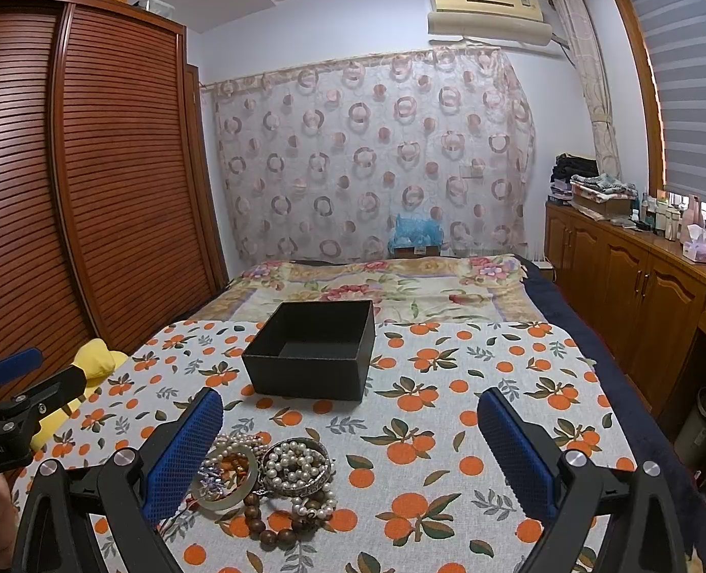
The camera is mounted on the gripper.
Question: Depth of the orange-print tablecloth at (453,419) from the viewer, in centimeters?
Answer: That's 27.4 cm.

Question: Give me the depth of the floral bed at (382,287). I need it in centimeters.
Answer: I'd say 134.0 cm.

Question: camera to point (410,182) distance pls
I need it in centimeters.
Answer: The camera is 207.6 cm from point (410,182).

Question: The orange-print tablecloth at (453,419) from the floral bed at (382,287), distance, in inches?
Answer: It comes to 42.2 in.

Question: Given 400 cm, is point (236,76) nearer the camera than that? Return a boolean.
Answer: True

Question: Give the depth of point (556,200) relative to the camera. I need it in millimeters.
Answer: The camera is 1819 mm from point (556,200).

